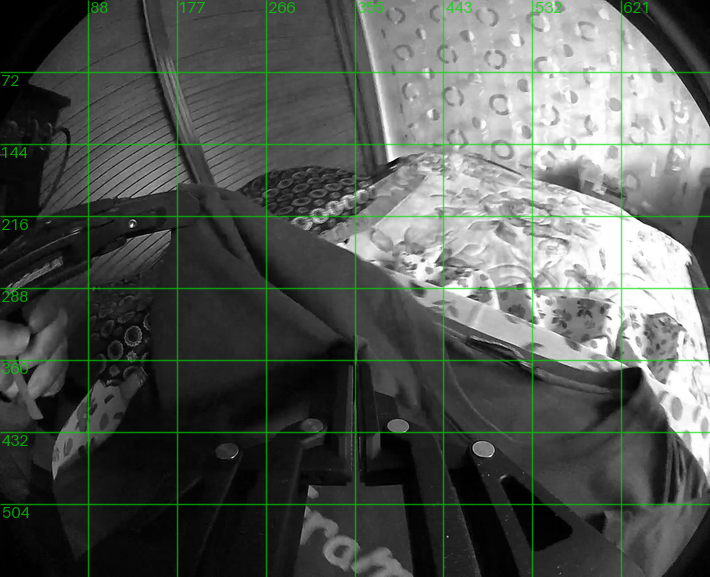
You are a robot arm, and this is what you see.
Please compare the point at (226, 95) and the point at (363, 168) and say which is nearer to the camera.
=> the point at (226, 95)
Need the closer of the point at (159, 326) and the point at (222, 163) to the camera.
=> the point at (159, 326)
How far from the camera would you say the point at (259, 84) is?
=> around 573 millimeters
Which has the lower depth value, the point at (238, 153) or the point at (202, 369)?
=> the point at (202, 369)
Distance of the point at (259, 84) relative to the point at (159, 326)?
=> around 807 millimeters
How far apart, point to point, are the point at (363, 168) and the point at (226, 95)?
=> around 655 millimeters
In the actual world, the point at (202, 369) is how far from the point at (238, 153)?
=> around 726 millimeters
